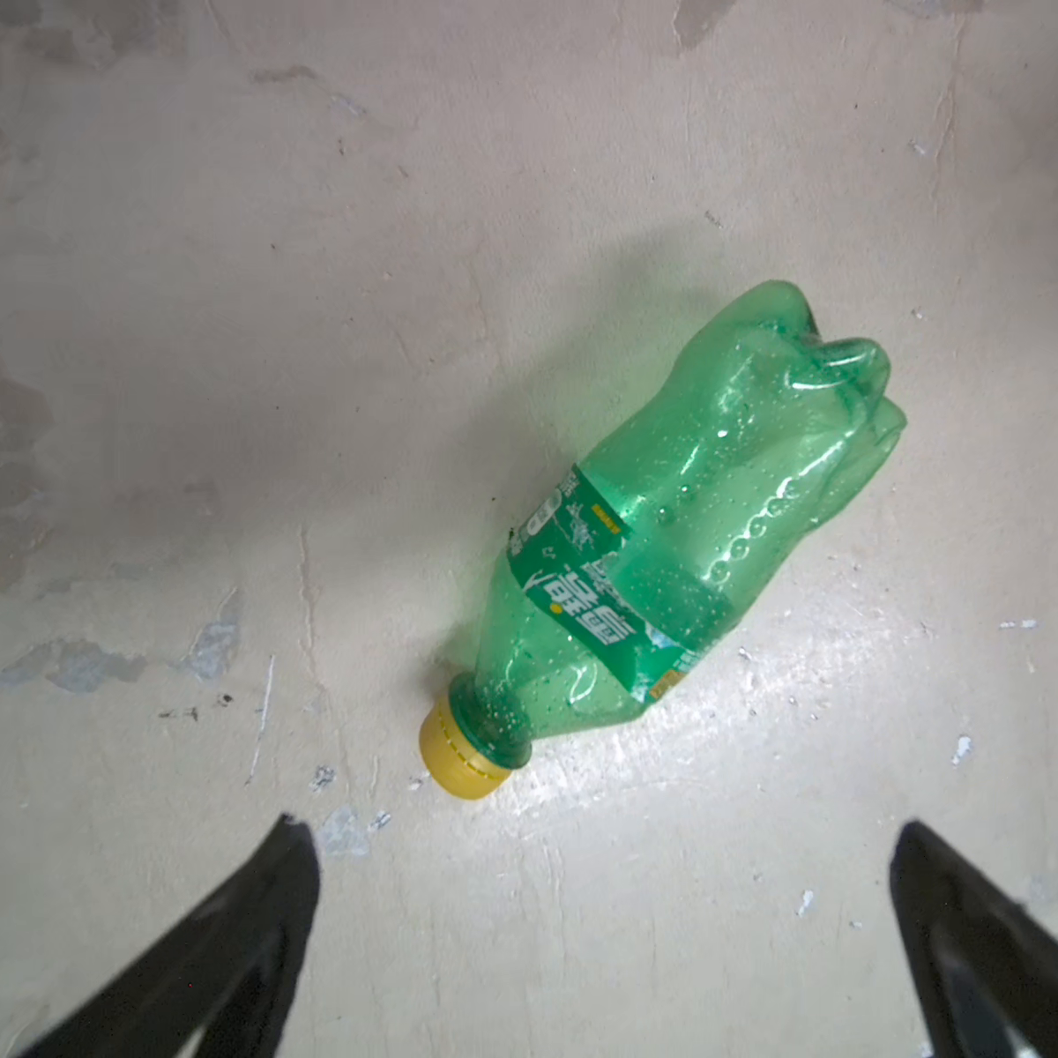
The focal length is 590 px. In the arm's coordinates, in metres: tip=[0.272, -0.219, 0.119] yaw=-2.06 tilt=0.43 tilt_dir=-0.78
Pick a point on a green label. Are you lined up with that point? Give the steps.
Green label: pixel (594, 588)
Where the gripper would land: (567, 710)
Error right in the picture ≈ 0.006 m
Error up in the picture ≈ 0.031 m
Picture right, in the arm's axes = (cos(yaw), sin(yaw)) = (cos(-2.06), sin(-2.06)) = (-0.470, -0.883)
Picture up, in the arm's axes = (-sin(yaw), cos(yaw)) = (0.883, -0.470)
Move = error right · picture right + error up · picture up = 0.006 · (-0.470, -0.883) + 0.031 · (0.883, -0.470) = (0.025, -0.020) m
Target = tip + move = (0.272, -0.219) + (0.025, -0.020) = (0.297, -0.239) m
Distance to move = √(0.025² + (-0.020)²) = 0.032 m
Lined up (within 0.02 m)? 0.032 ≥ 0.02, so no
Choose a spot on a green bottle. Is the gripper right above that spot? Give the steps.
Green bottle: pixel (704, 478)
Where the gripper would land: (567, 710)
Error right in the picture ≈ 0.033 m
Error up in the picture ≈ 0.056 m
Picture right, in the arm's axes = (cos(yaw), sin(yaw)) = (cos(-2.06), sin(-2.06)) = (-0.470, -0.883)
Picture up, in the arm's axes = (-sin(yaw), cos(yaw)) = (0.883, -0.470)
Move = error right · picture right + error up · picture up = 0.033 · (-0.470, -0.883) + 0.056 · (0.883, -0.470) = (0.034, -0.055) m
Target = tip + move = (0.272, -0.219) + (0.034, -0.055) = (0.306, -0.274) m
Distance to move = √(0.034² + (-0.055)²) = 0.065 m
Lined up (within 0.02 m)? 0.065 ≥ 0.02, so no
